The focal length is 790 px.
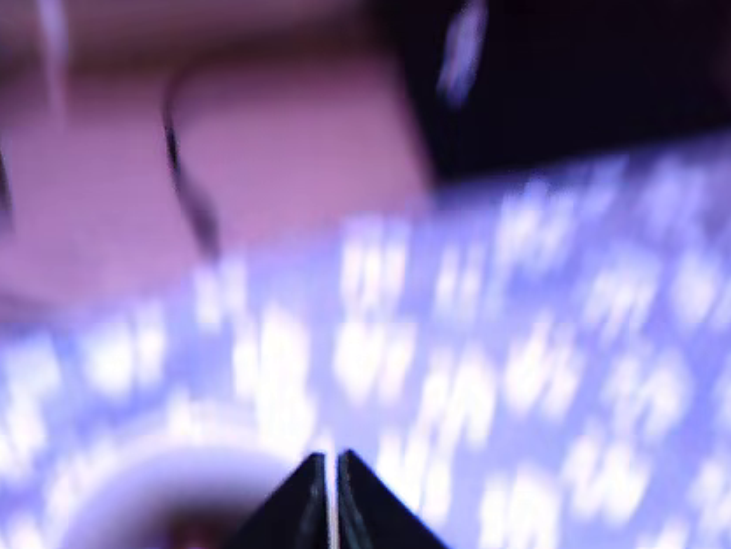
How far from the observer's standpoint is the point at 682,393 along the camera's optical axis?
342 mm

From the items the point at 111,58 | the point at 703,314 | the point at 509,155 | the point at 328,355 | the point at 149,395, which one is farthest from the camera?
the point at 111,58

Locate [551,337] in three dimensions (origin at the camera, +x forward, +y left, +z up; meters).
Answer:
(0.340, -0.078, -0.027)

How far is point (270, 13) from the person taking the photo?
0.468 m

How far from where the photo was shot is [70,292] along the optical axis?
1.134 feet

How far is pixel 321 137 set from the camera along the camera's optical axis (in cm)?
42.0

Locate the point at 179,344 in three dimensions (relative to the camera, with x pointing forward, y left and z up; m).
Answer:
(0.303, 0.072, -0.027)

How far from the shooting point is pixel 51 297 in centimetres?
34.3

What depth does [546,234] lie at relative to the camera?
14.48 inches

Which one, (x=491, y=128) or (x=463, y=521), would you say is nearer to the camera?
(x=463, y=521)

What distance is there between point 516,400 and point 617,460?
0.044 meters

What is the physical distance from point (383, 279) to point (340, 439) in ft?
0.235

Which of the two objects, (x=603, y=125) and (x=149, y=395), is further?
(x=603, y=125)

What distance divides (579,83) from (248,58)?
183 mm

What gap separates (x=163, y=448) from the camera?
225 mm

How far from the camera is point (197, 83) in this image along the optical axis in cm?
43.6

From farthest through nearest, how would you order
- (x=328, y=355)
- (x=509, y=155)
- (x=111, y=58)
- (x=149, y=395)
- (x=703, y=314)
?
(x=111, y=58) → (x=509, y=155) → (x=703, y=314) → (x=328, y=355) → (x=149, y=395)

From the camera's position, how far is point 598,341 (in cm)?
34.7

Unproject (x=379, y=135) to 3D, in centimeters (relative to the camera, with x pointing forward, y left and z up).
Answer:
(42.5, -0.7, 7.4)

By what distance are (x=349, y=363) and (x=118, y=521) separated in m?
0.122

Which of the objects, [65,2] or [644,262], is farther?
[65,2]

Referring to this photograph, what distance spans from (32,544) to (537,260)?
0.238 meters

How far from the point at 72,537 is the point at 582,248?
24.8 cm
